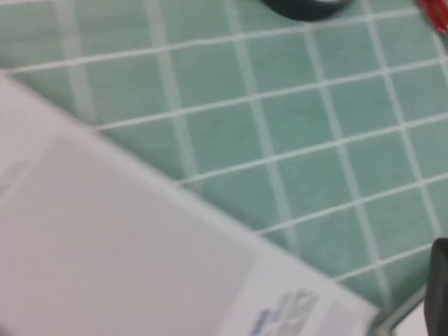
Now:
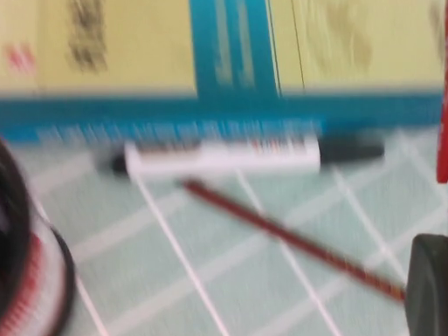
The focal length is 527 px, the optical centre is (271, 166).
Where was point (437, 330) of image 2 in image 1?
on the gripper
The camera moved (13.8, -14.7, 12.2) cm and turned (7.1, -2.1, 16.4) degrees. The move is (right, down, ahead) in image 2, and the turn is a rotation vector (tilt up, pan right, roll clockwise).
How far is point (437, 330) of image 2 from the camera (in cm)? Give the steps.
Match in image 1: it moves with the camera, so can't triangulate
Depth ≈ 7.6 cm
